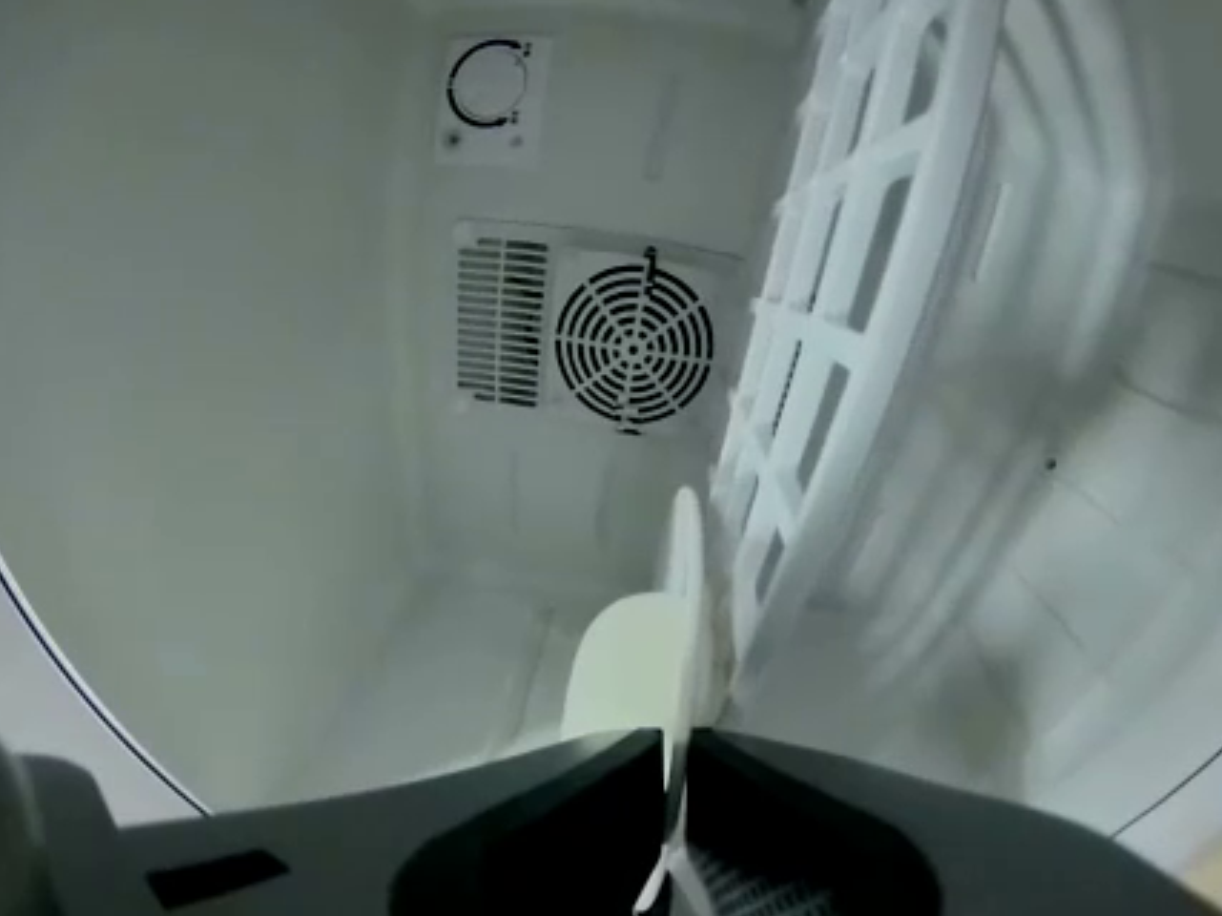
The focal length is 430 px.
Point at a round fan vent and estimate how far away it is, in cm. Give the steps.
Position in the image: (631, 344)
Opposite edges: (578, 286), (691, 399)
Span in pixels = sqrt((691 - 578)^2 + (399 - 286)^2) = 160 px
True span ≈ 7.9 cm
Distance from the camera = focal length * true span / span in pixels = 430 * 7.9 / 160 = 21.2 cm
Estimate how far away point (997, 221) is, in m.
0.175
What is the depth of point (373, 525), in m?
0.226
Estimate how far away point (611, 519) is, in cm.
26.7
